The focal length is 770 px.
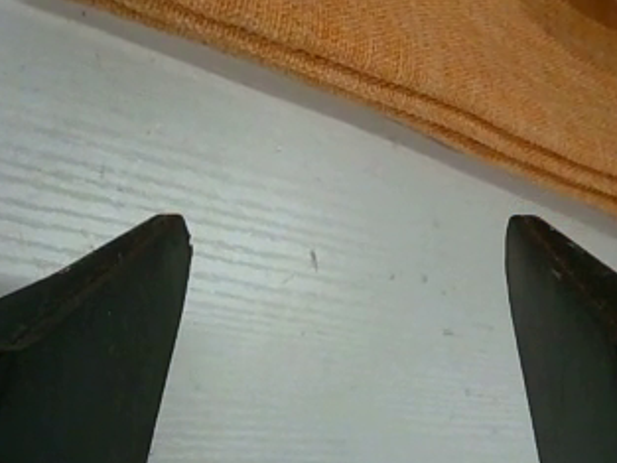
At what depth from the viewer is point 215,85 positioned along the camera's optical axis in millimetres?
220

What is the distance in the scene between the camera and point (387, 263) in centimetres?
24.5

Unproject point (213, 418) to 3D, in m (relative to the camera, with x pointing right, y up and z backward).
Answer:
(-0.024, -0.048, -0.208)

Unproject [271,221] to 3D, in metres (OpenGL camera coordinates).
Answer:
(-0.010, 0.003, -0.224)

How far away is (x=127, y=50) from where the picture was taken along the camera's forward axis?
0.676ft

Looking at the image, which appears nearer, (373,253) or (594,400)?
(594,400)

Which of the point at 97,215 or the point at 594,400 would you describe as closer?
the point at 594,400

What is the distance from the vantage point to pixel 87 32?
200 mm

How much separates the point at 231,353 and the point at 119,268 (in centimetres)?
10.1

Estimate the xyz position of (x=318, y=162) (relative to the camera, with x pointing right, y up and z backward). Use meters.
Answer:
(0.003, 0.021, -0.236)

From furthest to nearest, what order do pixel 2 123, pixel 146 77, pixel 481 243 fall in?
pixel 481 243 → pixel 146 77 → pixel 2 123

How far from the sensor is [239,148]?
221 millimetres

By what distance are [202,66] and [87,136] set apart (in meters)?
0.040

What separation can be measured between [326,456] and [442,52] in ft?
0.411

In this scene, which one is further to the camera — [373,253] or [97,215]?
[373,253]

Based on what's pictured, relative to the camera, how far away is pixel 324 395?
22.7 centimetres

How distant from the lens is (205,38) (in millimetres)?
207

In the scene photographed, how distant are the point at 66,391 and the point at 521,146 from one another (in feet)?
0.654

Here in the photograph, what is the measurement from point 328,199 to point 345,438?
0.069 meters

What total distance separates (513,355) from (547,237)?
15.5 cm

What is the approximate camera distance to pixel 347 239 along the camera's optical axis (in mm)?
238

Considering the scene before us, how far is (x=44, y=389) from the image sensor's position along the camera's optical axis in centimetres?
9.1

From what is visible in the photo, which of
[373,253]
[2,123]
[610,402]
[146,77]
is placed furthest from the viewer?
[373,253]
